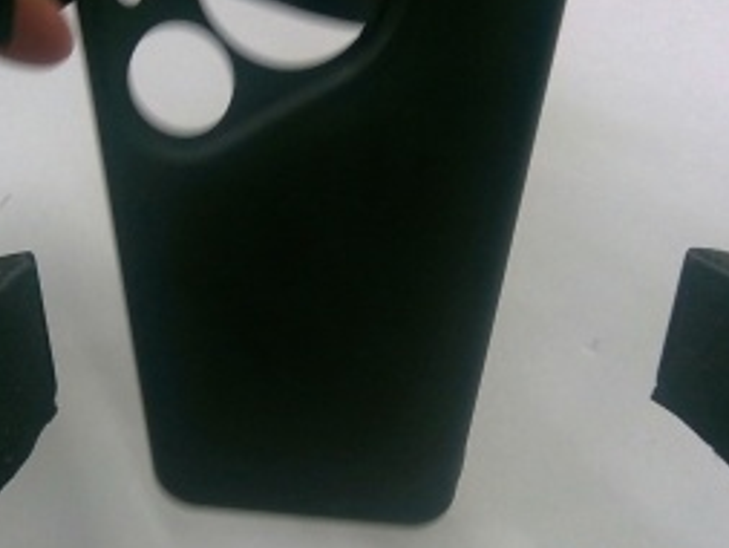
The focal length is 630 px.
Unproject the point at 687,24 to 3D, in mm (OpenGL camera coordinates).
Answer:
(149, 116, -306)

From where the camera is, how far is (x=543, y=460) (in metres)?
0.19

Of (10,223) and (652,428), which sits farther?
(10,223)

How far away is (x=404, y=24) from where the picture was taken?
0.316 feet

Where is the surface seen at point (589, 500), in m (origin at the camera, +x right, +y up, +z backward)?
(0.063, -0.064, -0.182)

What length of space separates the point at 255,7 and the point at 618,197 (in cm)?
24.2

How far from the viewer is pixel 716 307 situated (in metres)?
0.09

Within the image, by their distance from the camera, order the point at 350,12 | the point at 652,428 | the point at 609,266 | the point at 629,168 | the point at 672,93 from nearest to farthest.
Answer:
the point at 350,12 → the point at 652,428 → the point at 609,266 → the point at 629,168 → the point at 672,93

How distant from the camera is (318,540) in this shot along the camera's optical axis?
7.26 inches

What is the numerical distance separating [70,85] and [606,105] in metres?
0.29

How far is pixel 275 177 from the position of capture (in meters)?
0.11

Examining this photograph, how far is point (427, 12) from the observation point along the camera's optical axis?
0.10 meters

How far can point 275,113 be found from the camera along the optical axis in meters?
0.10

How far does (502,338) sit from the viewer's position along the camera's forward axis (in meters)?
0.22

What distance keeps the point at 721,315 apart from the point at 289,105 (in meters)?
0.07

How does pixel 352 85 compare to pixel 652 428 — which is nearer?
pixel 352 85

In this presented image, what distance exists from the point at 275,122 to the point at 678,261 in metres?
0.17
